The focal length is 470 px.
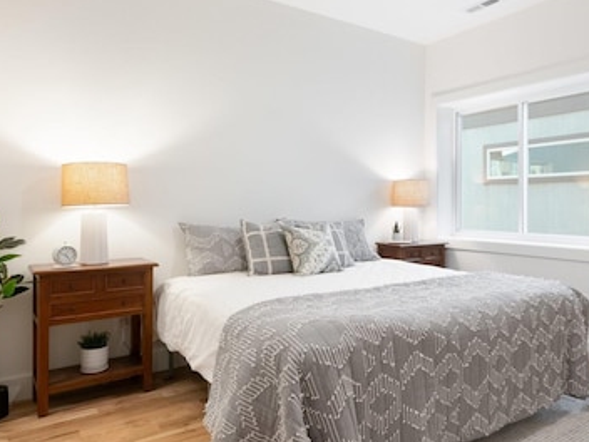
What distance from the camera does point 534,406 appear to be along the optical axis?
7.29ft

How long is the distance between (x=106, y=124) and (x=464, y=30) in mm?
3145

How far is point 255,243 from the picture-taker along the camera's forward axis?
10.6 feet

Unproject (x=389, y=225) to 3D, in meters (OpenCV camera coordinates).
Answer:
(0.93, 0.04, 4.48)

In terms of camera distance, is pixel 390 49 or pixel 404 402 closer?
pixel 404 402

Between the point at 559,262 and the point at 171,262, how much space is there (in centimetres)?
288

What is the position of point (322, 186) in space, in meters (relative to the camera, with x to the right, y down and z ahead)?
(0.26, -0.30, 4.05)

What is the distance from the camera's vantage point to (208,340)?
7.73 ft

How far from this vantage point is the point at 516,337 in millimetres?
2139

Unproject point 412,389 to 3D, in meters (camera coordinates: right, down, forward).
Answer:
(0.47, 0.66, 1.85)

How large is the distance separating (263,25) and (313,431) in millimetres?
3090

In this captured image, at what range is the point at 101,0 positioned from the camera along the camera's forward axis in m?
3.19

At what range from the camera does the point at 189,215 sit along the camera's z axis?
3487mm

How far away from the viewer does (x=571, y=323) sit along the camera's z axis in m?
2.34

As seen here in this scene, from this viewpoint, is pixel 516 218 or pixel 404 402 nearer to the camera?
pixel 404 402

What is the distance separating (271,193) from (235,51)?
1.12 metres

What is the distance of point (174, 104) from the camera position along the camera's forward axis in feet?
11.2

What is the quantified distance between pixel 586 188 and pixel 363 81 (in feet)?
6.92

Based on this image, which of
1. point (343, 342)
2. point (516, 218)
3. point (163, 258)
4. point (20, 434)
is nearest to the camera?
point (343, 342)

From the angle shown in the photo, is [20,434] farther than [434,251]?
No

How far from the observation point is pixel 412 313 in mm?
1969

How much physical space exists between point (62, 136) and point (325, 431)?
2463mm

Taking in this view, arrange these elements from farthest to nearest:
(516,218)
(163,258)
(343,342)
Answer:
(516,218), (163,258), (343,342)
